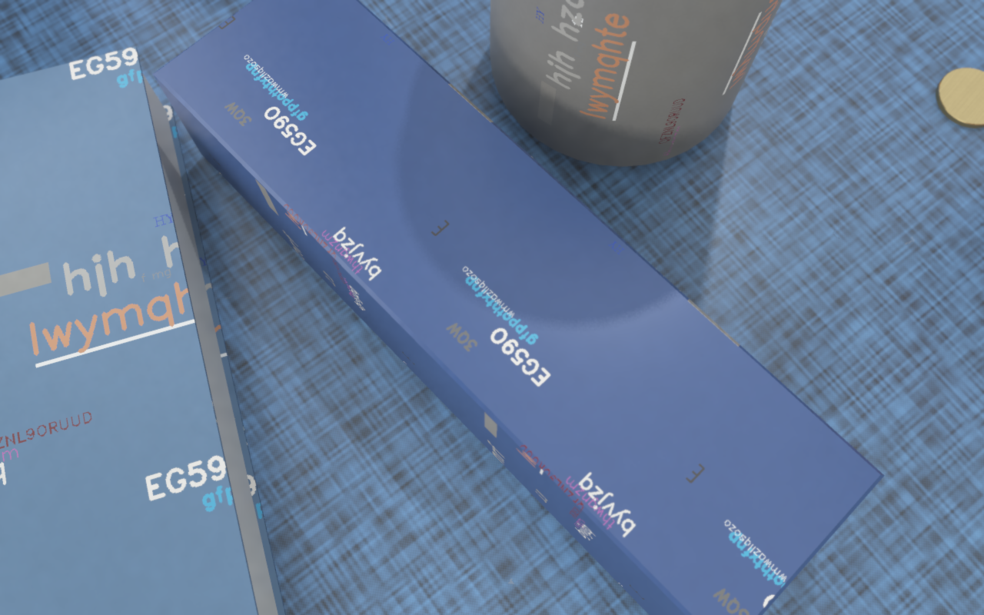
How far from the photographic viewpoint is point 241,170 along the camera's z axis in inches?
7.93

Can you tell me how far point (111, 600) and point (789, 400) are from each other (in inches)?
5.51

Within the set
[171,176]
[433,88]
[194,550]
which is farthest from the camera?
[171,176]

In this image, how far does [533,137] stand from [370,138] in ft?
0.19

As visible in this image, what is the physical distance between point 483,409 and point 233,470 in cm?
6.1

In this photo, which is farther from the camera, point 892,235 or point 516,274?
point 892,235

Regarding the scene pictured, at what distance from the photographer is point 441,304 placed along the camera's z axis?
0.604ft

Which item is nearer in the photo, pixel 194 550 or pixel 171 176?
pixel 194 550

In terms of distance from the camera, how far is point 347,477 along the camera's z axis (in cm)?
21.1

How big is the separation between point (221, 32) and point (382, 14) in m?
0.06

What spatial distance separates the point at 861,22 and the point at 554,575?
17.7cm

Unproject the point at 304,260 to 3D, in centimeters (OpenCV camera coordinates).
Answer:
(-4.8, -1.2, 22.9)

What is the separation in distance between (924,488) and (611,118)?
0.12m

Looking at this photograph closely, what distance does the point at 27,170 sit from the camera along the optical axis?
20.7 centimetres

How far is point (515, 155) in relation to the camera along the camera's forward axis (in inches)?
7.71

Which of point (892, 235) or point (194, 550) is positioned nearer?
point (194, 550)

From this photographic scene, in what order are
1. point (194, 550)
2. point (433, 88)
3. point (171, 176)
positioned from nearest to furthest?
1. point (194, 550)
2. point (433, 88)
3. point (171, 176)

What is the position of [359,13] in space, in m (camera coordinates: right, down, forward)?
(-0.031, -0.069, 0.208)

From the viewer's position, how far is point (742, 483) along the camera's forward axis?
6.79 inches

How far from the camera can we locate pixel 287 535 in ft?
0.68

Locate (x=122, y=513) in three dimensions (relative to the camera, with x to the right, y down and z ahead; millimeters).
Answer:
(-75, 42, 181)

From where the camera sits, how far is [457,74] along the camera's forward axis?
9.75 inches

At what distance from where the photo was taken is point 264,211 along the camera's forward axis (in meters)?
0.22
